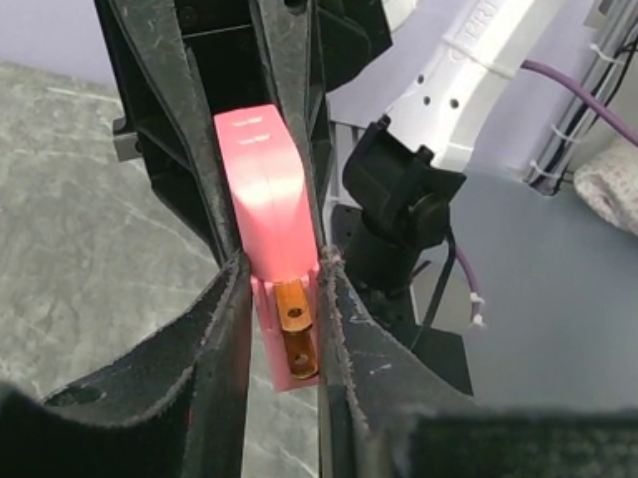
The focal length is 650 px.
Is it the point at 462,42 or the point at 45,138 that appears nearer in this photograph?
the point at 462,42

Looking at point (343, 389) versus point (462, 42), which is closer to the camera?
point (343, 389)

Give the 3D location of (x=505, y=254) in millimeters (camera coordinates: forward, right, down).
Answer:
(696, 199, 16)

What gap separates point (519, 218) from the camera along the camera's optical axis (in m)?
0.77

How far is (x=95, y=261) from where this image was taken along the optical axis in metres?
0.53

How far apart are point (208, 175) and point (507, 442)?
0.15 meters

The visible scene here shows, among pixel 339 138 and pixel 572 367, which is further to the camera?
pixel 339 138

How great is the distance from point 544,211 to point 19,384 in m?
0.61

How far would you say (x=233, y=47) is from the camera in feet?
0.62

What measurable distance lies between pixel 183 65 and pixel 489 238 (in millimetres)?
584

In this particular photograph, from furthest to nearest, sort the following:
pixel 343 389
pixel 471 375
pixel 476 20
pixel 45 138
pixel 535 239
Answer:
pixel 535 239, pixel 45 138, pixel 471 375, pixel 476 20, pixel 343 389

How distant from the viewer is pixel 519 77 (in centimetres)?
78.5

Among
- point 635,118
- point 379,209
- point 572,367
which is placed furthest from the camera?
point 635,118

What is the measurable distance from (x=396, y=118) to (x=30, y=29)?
1.589ft

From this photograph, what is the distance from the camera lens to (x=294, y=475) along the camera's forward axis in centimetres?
42.9

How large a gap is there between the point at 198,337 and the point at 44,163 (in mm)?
567

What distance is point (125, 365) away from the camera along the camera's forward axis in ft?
0.29

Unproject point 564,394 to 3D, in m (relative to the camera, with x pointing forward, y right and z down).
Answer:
(0.554, 0.206, 0.130)

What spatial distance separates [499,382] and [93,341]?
1.052ft

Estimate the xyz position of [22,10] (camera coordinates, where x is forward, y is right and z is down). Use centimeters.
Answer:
(72.1, -33.9, -26.1)

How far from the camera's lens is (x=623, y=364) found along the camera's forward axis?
61.0cm

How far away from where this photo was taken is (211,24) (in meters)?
0.19

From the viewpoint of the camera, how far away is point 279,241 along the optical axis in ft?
0.46
